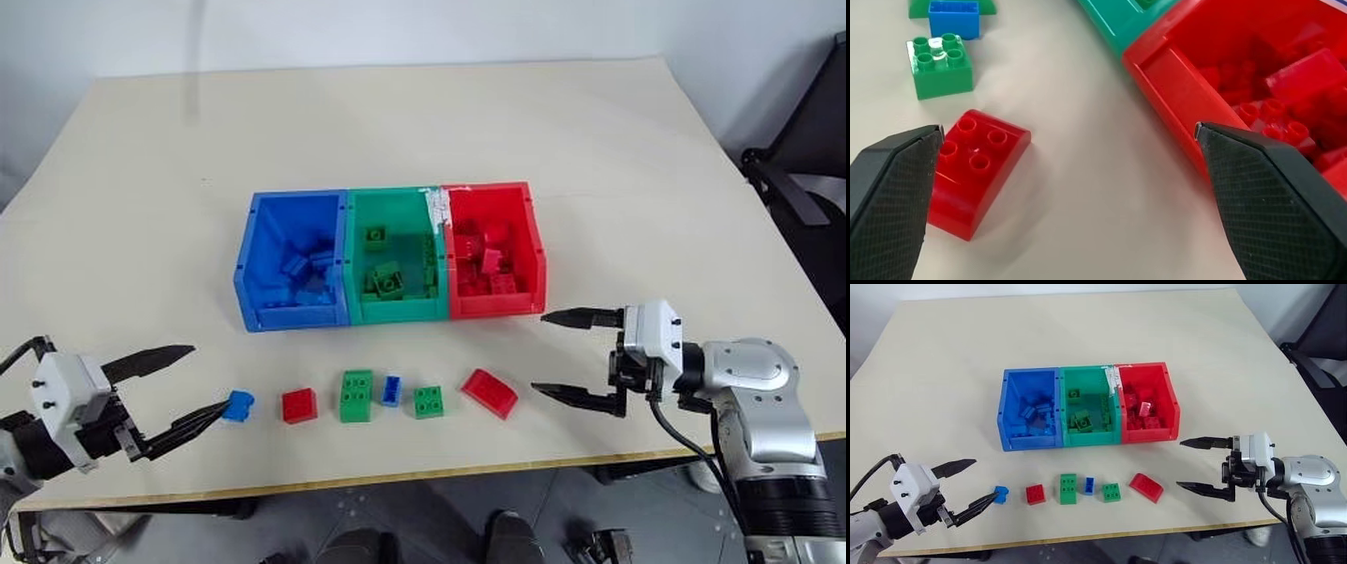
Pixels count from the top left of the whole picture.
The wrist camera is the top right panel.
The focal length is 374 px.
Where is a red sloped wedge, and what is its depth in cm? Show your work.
Position in the image: (977, 173)
Edge pixels: (934, 225), (999, 119)
Size in pixels = sqrt((999 - 934)^2 + (225 - 119)^2) = 124 px
Physical size: about 5.7 cm
Distance = focal length * physical size / size in pixels = 374 * 5.7 / 124 = 17.2 cm
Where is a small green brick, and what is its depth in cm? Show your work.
Position in the image: (943, 65)
Edge pixels: (936, 37), (946, 95)
Size in pixels = sqrt((946 - 936)^2 + (95 - 37)^2) = 59 px
Physical size: about 3.5 cm
Distance = focal length * physical size / size in pixels = 374 * 3.5 / 59 = 22.2 cm
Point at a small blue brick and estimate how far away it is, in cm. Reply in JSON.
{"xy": [954, 18], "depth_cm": 24.1}
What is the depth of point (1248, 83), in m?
0.216
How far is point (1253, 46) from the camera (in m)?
0.228
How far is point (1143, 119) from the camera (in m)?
0.217
